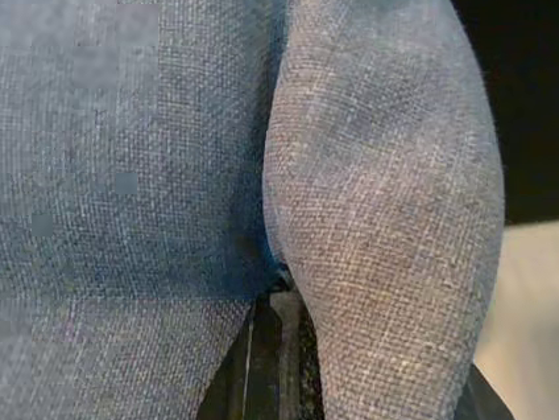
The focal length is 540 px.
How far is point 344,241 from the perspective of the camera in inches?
3.01

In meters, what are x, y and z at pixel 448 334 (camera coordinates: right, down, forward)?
(0.021, 0.016, 0.066)

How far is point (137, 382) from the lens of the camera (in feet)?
0.274

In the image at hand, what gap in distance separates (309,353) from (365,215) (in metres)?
0.021

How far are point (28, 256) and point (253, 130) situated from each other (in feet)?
0.145

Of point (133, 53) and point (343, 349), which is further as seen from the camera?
point (133, 53)

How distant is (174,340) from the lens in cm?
8.9

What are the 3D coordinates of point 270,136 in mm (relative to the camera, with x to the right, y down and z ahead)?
(-2, -13, 94)

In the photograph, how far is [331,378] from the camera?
0.068m

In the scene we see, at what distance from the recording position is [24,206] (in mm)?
87

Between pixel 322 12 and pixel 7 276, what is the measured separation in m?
0.072

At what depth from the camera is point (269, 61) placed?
103 millimetres

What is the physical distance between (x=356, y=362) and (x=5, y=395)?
0.054m

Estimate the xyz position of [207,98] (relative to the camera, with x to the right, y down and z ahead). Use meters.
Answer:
(-0.013, -0.020, 0.095)

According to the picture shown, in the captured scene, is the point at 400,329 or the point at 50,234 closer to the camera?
the point at 400,329

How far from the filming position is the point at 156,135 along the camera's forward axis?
9.1 centimetres

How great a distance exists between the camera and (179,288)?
93 mm

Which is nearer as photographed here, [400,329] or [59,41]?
[400,329]

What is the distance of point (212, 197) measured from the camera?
0.094m
